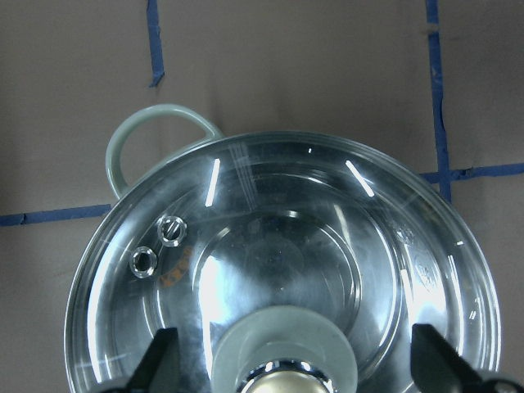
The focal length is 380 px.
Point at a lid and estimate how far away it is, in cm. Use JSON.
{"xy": [255, 221], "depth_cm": 29.2}
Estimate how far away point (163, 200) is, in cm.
21.4
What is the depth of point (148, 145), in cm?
33.6
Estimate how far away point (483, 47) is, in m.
0.328
